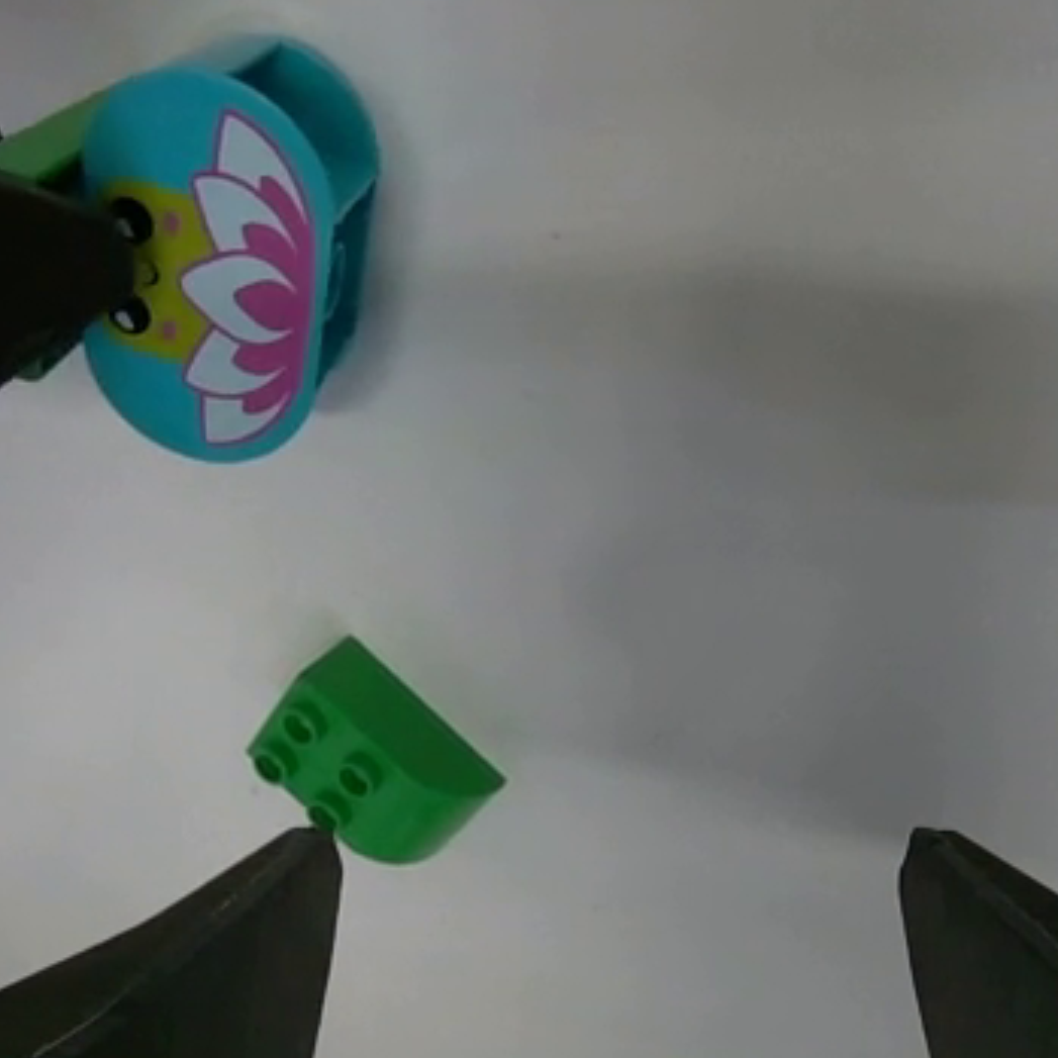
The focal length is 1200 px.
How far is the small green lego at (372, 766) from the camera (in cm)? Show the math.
True size: about 4.8 cm
Endpoints: (290, 690), (450, 838)
Size in the image = sqrt((450 - 290)^2 + (838 - 690)^2) = 218 px
Depth = focal length * true size / size in the image = 1200 * 4.8 / 218 = 26.4 cm
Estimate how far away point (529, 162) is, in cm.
19.3
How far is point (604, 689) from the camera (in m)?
0.24
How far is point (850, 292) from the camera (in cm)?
18.3
